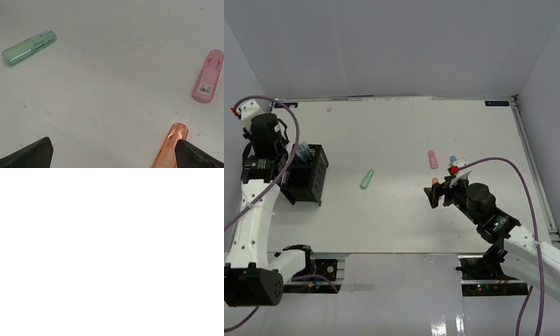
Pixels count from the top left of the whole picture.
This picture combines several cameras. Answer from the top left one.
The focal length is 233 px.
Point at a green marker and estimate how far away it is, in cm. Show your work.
Pixel: (29, 47)
Endpoints: (3, 60), (55, 33)
Apparent size = sqrt((55 - 3)^2 + (60 - 33)^2) = 59 px
Physical size ≈ 8.8 cm
Distance from the camera = focal length * physical size / apparent size = 233 * 8.8 / 59 = 34.8 cm
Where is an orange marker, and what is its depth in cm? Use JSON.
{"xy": [167, 164], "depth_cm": 26.3}
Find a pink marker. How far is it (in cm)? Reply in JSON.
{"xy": [208, 76], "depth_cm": 30.7}
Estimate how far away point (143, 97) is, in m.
0.315
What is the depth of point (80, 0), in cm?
40.1
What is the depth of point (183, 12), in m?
0.372
